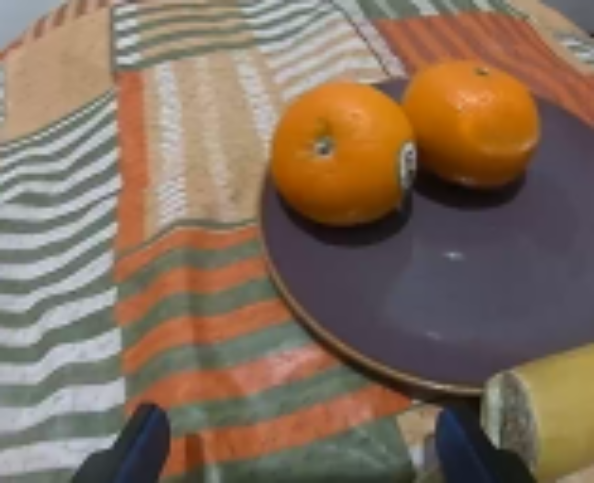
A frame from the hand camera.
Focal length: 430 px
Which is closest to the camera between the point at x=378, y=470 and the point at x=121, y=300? the point at x=378, y=470
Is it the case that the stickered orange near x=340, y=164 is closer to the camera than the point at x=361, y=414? no
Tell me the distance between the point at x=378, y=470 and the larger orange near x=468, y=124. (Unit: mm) 141 millimeters
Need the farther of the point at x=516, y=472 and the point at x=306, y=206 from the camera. the point at x=306, y=206
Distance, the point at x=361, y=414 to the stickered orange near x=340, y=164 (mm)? 94 millimeters
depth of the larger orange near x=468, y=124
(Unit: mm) 165 millimeters
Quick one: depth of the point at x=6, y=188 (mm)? 263 millimeters
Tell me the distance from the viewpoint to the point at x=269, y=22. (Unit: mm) 351 millimeters
